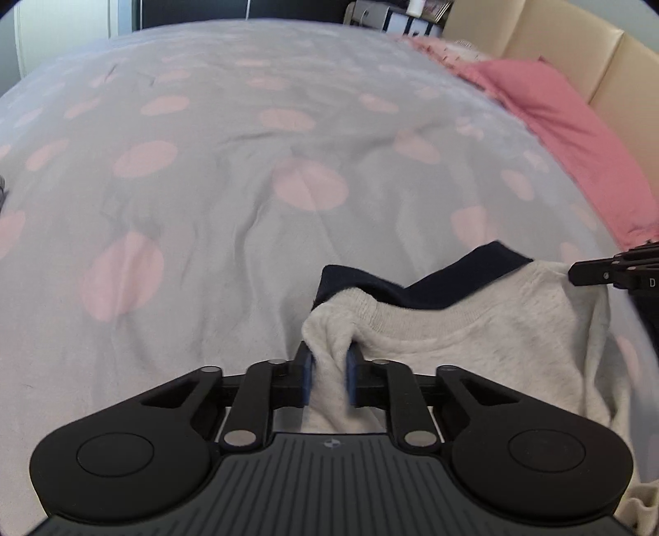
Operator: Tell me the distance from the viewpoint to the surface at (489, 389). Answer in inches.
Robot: About 3.2 inches.
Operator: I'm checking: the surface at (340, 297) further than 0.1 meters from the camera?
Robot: Yes.
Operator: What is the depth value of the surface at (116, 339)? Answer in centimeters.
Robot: About 15.3 centimeters.
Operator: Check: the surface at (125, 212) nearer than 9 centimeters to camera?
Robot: No.
